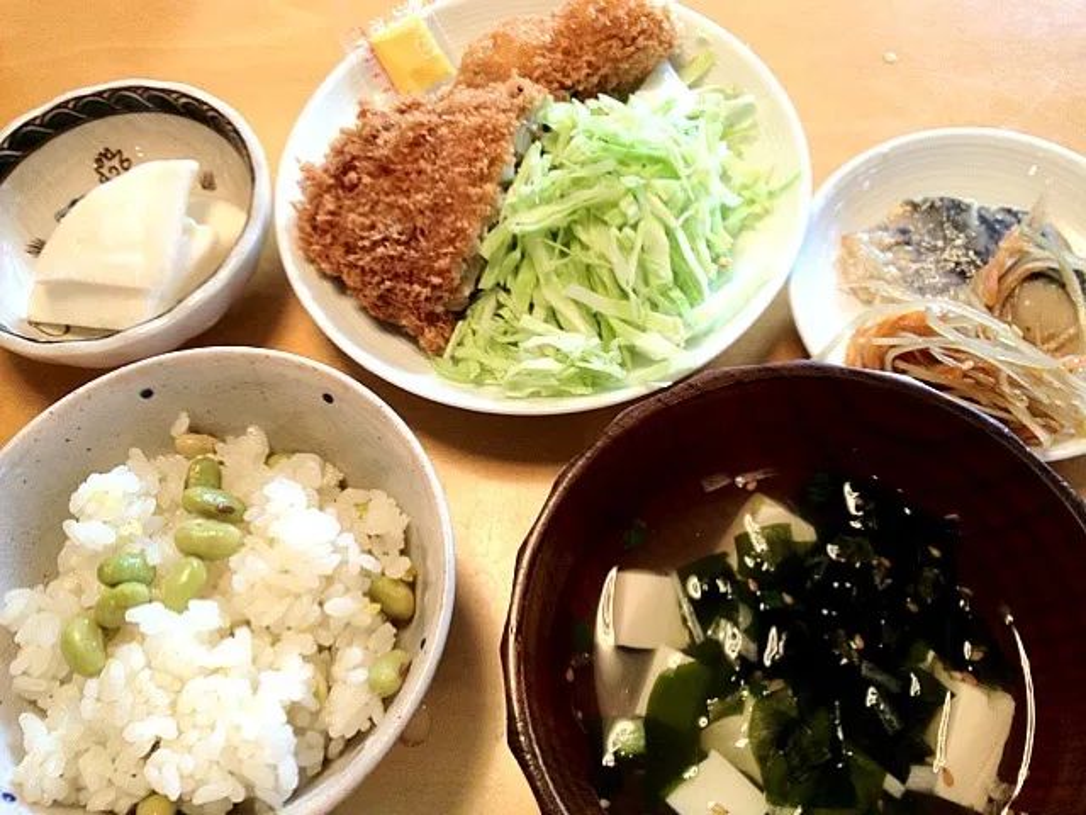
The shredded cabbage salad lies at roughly forty-nine centimetres from the camera.
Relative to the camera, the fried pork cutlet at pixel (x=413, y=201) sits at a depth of forty-eight centimetres.
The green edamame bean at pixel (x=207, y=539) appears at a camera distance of forty-one centimetres.
